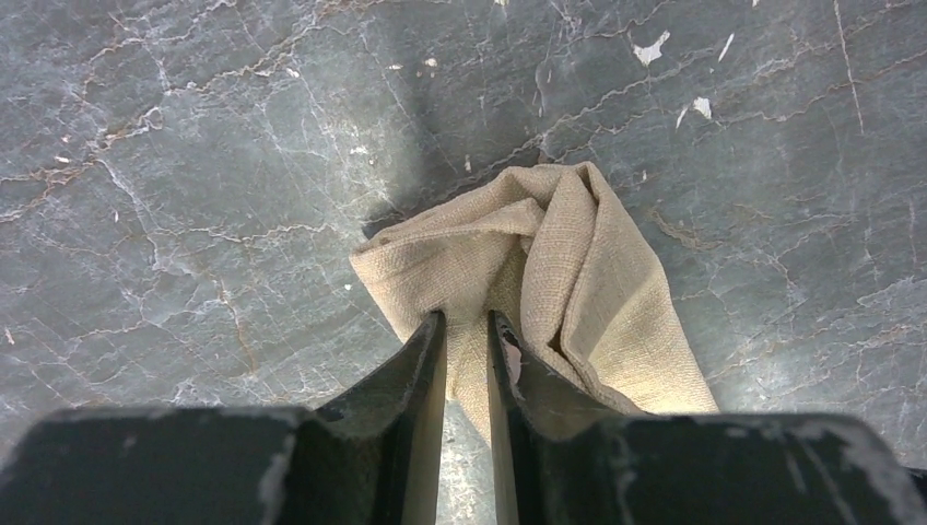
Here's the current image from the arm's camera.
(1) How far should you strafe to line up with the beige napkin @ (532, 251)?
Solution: My estimate is 1.9 centimetres right.
